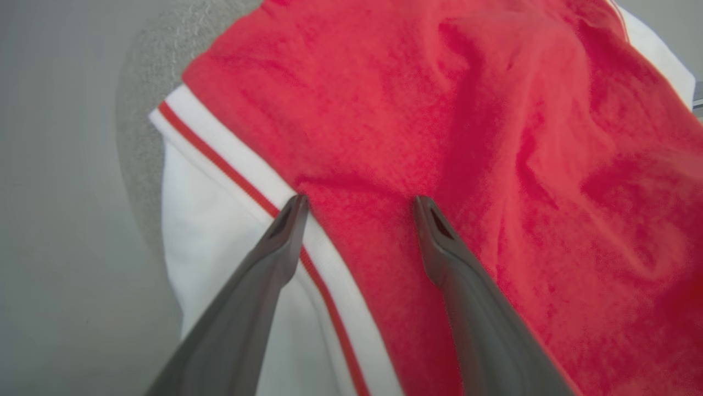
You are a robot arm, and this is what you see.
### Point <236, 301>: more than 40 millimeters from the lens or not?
Yes

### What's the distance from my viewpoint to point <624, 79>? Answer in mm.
154 millimeters

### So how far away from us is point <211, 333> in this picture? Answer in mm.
57 millimeters

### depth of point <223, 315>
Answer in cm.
6.1 centimeters

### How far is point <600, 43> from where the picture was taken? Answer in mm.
159 millimeters

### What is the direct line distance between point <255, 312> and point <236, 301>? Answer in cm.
0.5 centimeters

